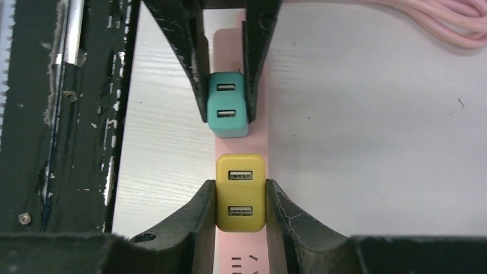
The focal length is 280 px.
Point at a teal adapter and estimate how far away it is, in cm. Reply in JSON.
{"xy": [227, 111], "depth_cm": 18.3}
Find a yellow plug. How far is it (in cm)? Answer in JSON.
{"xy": [240, 168], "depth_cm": 13.9}
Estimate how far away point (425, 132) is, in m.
0.247
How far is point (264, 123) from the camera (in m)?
0.229
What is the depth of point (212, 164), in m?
0.258
